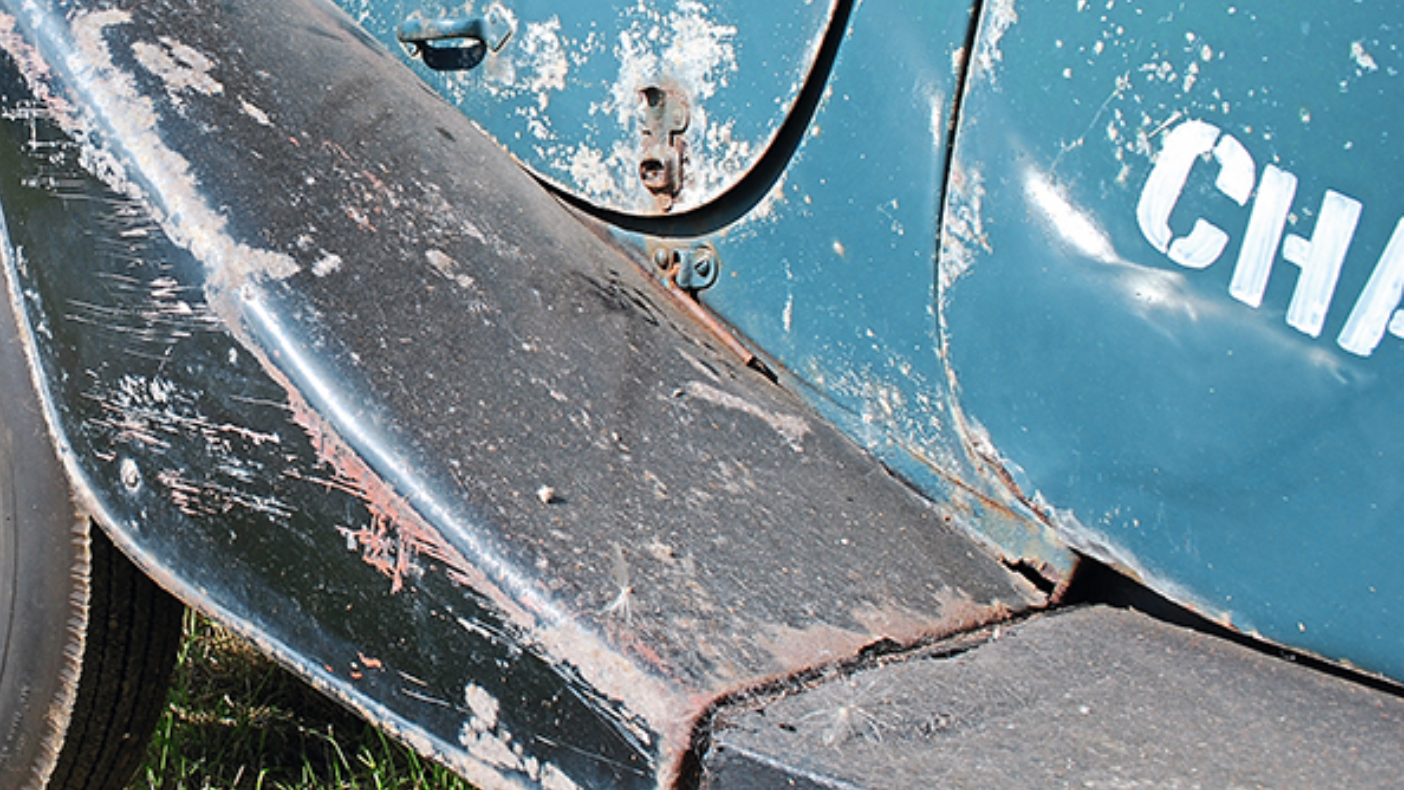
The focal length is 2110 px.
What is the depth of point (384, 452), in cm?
120.7
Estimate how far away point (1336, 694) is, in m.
1.122
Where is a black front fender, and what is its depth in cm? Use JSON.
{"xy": [334, 322], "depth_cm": 126.0}
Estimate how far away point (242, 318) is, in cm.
126.1
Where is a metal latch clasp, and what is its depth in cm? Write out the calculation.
Position in the image: (663, 143)
Opposite edges: (660, 86), (663, 214)
Span in the image = √((663 - 660)² + (214 - 86)²) = 128 px
Physical span ≈ 8.9 cm
Distance from the camera = focal length · physical span / span in the image = 2110 · 8.9 / 128 = 146.7 cm
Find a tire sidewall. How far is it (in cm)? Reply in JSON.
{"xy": [24, 474], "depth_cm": 140.3}
